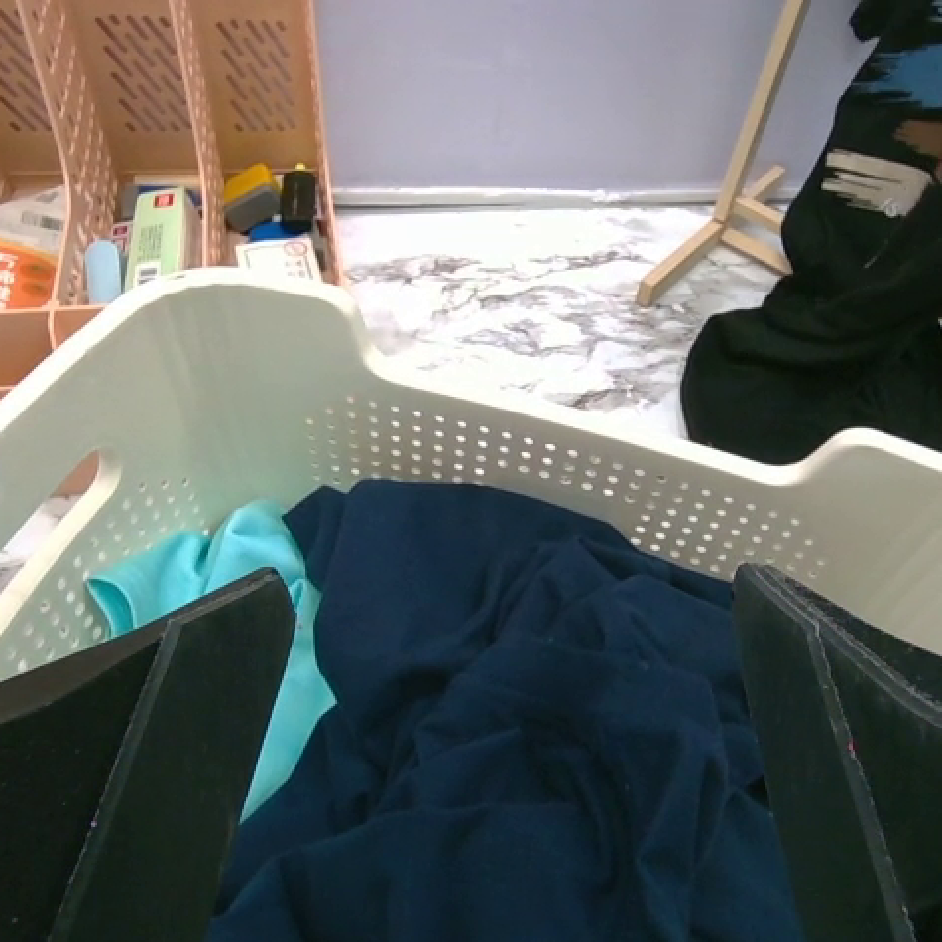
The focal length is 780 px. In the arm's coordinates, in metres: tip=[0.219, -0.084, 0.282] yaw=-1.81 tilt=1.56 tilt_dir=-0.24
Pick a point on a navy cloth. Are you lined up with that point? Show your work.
Navy cloth: at (530, 774)
Where the gripper would land if lowered vertically: (473, 795)
Offset right in the image ≈ 0.020 m
Offset up in the image ≈ 0.012 m
Image right, in the arm's axes = (cos(yaw), sin(yaw)) = (cos(-1.81), sin(-1.81)) = (-0.237, -0.972)
Image up, in the arm's axes = (-sin(yaw), cos(yaw)) = (0.972, -0.237)
Move = offset right × image right + offset up × image up = 0.020 × (-0.237, -0.972) + 0.012 × (0.972, -0.237) = (0.007, -0.022) m
Target = tip + move = (0.219, -0.084) + (0.007, -0.022) = (0.226, -0.106) m
Distance to move = √(0.007² + (-0.022)²) = 0.023 m
Lined up (within 0.02 m)? 0.023 ≥ 0.02, so no
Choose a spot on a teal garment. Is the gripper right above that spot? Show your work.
Teal garment: at (159, 580)
Where the gripper would land if lowered vertically: (473, 795)
Offset right in the image ≈ -0.138 m
Offset up in the image ≈ 0.102 m
Image right, in the arm's axes = (cos(yaw), sin(yaw)) = (cos(-1.81), sin(-1.81)) = (-0.237, -0.972)
Image up, in the arm's axes = (-sin(yaw), cos(yaw)) = (0.972, -0.237)
Move = offset right × image right + offset up × image up = -0.138 × (-0.237, -0.972) + 0.102 × (0.972, -0.237) = (0.132, 0.110) m
Target = tip + move = (0.219, -0.084) + (0.132, 0.110) = (0.351, 0.026) m
Distance to move = √(0.132² + 0.110²) = 0.172 m
Lined up (within 0.02 m)? 0.172 ≥ 0.02, so no
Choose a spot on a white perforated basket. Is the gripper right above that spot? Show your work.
White perforated basket: at (227, 387)
Where the gripper would land if lowered vertically: (473, 795)
Offset right in the image ≈ -0.116 m
Offset up in the image ≈ 0.168 m
Image right, in the arm's axes = (cos(yaw), sin(yaw)) = (cos(-1.81), sin(-1.81)) = (-0.237, -0.972)
Image up, in the arm's axes = (-sin(yaw), cos(yaw)) = (0.972, -0.237)
Move = offset right × image right + offset up × image up = -0.116 × (-0.237, -0.972) + 0.168 × (0.972, -0.237) = (0.191, 0.073) m
Target = tip + move = (0.219, -0.084) + (0.191, 0.073) = (0.410, -0.011) m
Distance to move = √(0.191² + 0.073²) = 0.204 m
Lined up (within 0.02 m)? 0.204 ≥ 0.02, so no
